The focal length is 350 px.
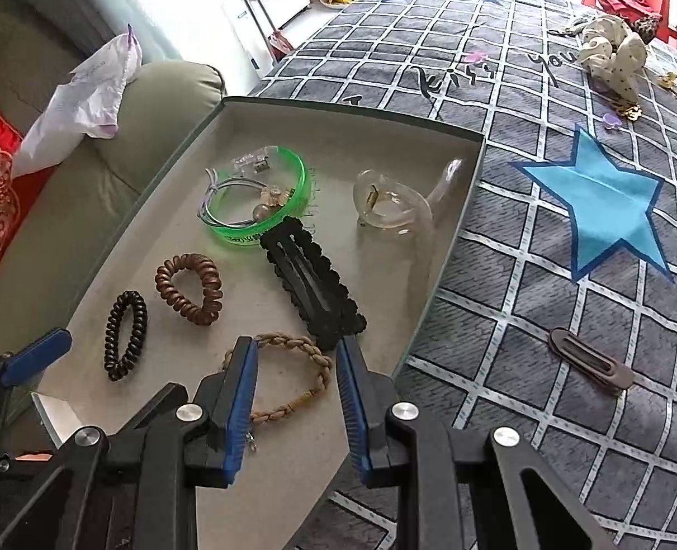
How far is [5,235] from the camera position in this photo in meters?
0.514

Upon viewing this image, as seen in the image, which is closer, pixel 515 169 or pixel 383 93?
pixel 515 169

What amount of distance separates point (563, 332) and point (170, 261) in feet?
0.827

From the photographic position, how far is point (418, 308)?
17.4 cm

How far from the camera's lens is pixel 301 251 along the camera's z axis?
193mm

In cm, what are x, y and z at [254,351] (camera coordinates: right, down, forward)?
(-2.8, 2.6, 11.0)

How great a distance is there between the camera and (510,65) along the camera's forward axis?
9.61 inches

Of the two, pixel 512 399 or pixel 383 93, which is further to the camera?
pixel 383 93

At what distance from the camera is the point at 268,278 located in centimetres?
20.0

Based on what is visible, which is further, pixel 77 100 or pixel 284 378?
pixel 77 100

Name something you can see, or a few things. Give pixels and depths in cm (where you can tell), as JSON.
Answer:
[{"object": "spotted scrunchie", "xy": [610, 48]}, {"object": "black tie", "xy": [125, 332]}, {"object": "braided bracelet", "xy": [320, 361]}, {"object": "brown clip", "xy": [589, 361]}, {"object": "grey checked cloth", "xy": [527, 271], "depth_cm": 17.1}]

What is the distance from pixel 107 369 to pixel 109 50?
0.594 metres

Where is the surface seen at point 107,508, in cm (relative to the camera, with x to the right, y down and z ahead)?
(-4.9, 5.4, 5.1)

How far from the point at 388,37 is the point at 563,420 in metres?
0.362

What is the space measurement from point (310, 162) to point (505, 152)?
0.137 m

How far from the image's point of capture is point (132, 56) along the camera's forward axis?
399mm

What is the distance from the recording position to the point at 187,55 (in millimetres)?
811

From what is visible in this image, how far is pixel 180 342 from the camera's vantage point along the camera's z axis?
19.4 cm
